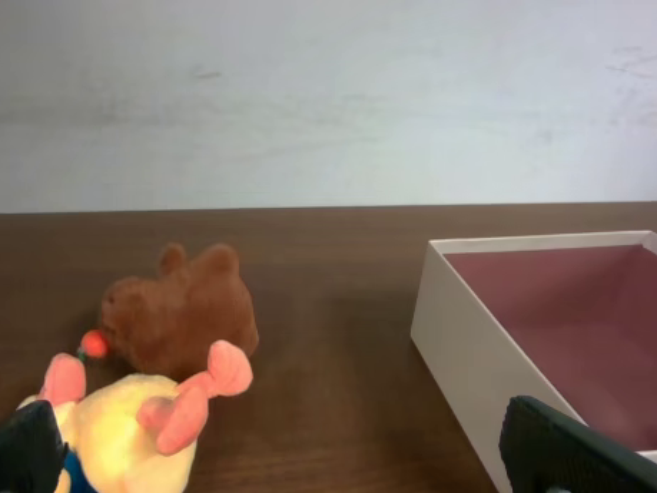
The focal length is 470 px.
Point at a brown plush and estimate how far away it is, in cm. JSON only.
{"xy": [175, 313], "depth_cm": 32.3}
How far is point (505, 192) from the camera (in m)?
0.654
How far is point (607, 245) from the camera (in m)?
0.360
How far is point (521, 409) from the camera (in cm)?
8.9
